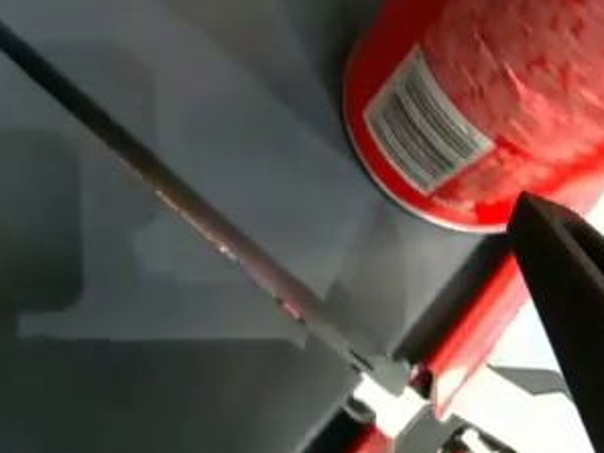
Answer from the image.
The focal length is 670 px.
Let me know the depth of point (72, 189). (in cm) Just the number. 15.7
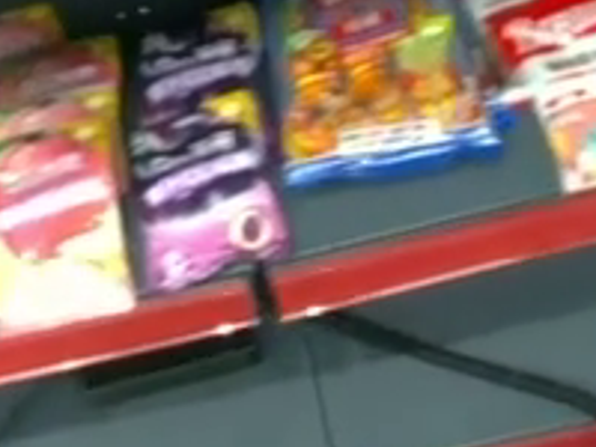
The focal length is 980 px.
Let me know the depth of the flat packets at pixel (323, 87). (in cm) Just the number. 78.1
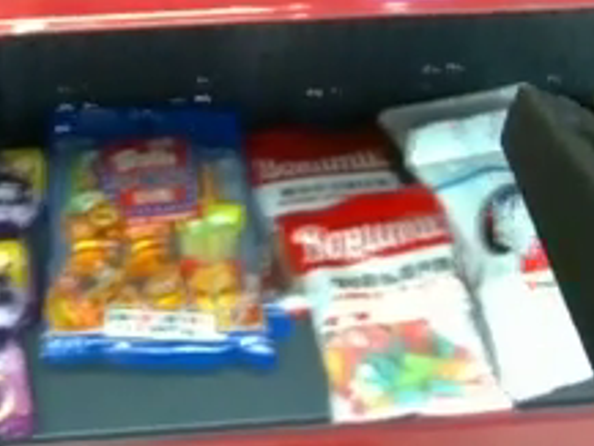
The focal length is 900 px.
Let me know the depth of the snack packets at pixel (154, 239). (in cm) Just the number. 68.2
